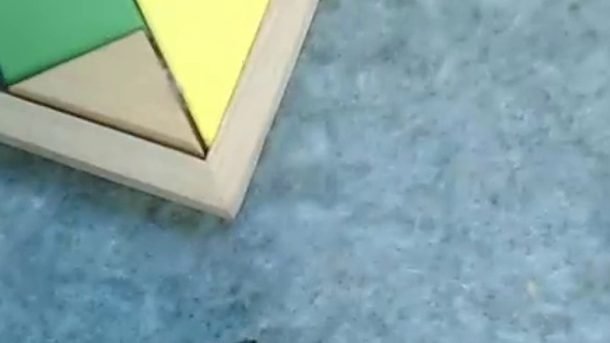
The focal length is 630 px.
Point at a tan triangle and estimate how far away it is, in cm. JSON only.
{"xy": [118, 87], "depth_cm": 14.9}
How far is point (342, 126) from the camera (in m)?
0.157
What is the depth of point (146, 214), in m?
0.151
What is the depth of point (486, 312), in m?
0.147
